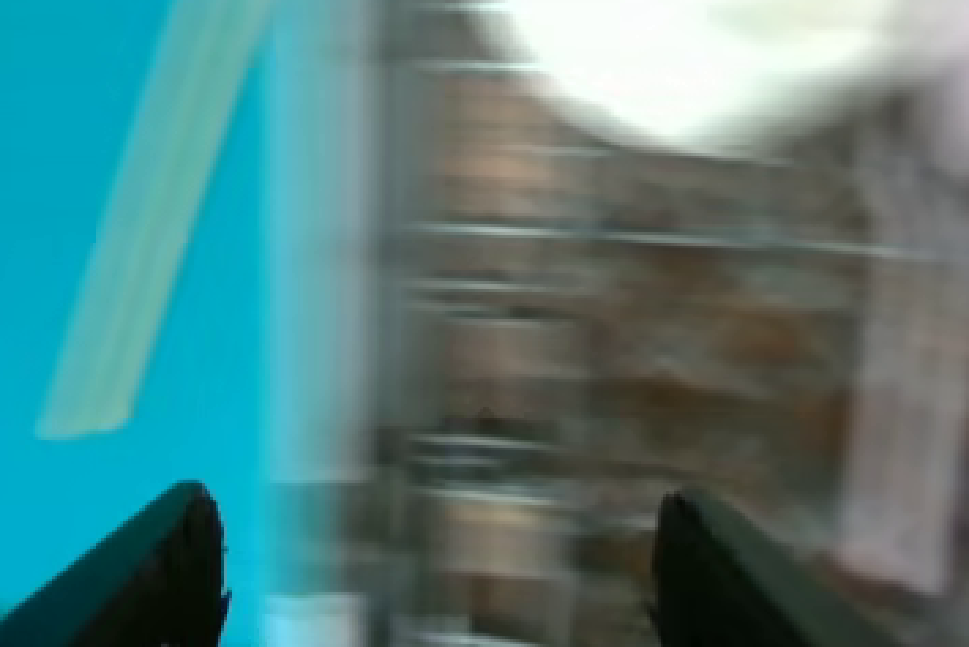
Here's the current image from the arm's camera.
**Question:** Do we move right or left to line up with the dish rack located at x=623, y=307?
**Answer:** right

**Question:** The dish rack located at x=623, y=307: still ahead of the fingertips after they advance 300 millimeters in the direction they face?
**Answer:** No.

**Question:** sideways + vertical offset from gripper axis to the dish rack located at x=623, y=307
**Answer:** Right 59 millimeters / down 78 millimeters.

